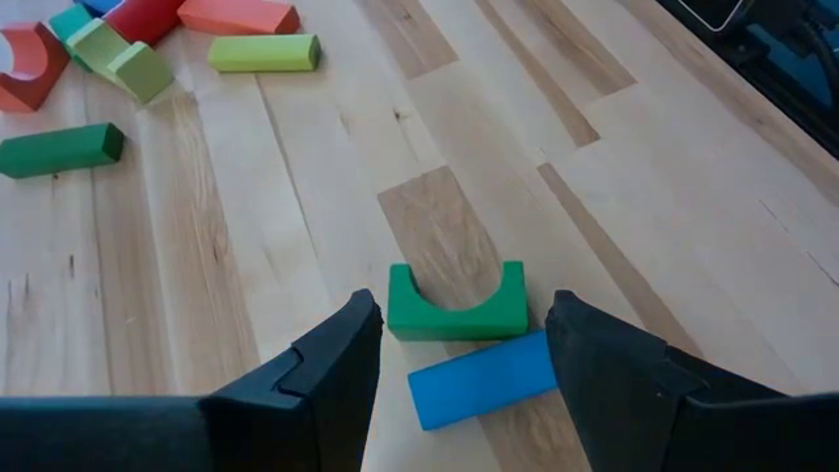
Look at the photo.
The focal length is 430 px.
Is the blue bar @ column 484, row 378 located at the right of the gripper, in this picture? Yep
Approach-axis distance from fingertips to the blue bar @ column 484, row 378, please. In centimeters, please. 5.4 centimeters or so.
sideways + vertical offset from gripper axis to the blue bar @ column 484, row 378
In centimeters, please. Move the gripper 1.6 centimeters right and 6.2 centimeters down.
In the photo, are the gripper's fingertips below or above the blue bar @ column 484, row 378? The gripper's fingertips appear above the blue bar @ column 484, row 378 in the photo.
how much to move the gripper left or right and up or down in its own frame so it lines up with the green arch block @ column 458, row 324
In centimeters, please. You'd move 0.4 centimeters right and 4.0 centimeters down.
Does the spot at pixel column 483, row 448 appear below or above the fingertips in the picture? The spot at pixel column 483, row 448 appears below the fingertips in the picture.
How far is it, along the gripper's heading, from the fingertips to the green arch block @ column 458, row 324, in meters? 0.061 meters or so.
